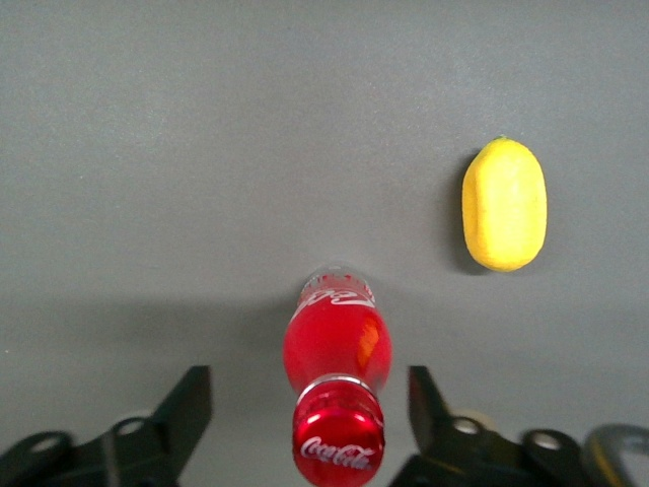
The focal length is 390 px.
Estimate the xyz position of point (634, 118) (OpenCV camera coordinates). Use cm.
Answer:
(22.6, -9.3, 28.6)

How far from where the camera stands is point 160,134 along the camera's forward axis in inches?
11.12

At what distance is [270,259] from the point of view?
0.292 m

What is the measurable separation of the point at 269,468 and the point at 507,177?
27.9cm

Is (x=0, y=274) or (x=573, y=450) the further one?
(x=0, y=274)

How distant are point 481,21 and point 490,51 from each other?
0.85 inches

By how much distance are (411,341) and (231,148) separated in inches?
7.75

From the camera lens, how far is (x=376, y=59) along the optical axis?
280mm

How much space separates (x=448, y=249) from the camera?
29.3 cm

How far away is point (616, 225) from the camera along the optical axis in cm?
29.3

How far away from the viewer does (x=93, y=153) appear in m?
0.283

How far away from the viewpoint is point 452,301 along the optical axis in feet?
0.972

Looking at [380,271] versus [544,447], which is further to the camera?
[380,271]

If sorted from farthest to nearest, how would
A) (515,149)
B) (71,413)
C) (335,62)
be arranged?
(71,413), (335,62), (515,149)

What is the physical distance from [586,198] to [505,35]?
135 mm

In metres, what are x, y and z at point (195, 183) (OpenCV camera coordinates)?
(-0.098, -0.045, 0.286)

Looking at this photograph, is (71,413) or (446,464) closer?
(446,464)

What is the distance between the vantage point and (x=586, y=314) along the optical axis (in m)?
0.299

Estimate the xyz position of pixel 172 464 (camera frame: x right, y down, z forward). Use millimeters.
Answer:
(-45, 64, 112)

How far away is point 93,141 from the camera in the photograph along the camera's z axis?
11.11 inches

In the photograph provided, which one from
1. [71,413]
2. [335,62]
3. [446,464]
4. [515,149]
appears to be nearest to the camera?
[446,464]

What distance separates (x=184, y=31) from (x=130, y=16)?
39 mm

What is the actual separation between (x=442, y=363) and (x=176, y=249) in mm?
220
